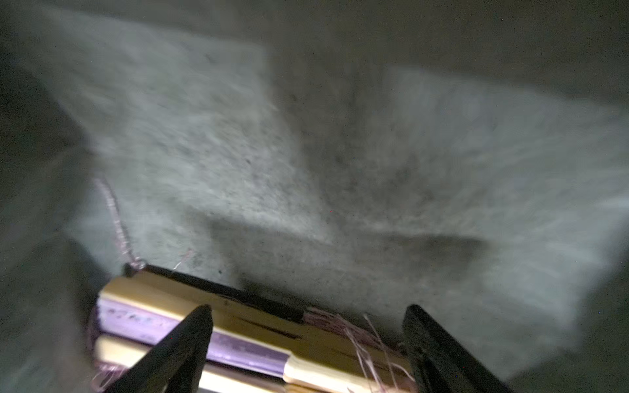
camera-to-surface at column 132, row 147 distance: 9.0 cm.
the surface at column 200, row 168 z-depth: 9.5 cm.
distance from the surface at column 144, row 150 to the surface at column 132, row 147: 0.5 cm.
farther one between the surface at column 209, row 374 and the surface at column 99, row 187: The surface at column 209, row 374.
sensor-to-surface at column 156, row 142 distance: 8.9 cm.
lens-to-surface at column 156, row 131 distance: 8.7 cm.
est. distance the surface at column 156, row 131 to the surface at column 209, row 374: 13.0 cm.
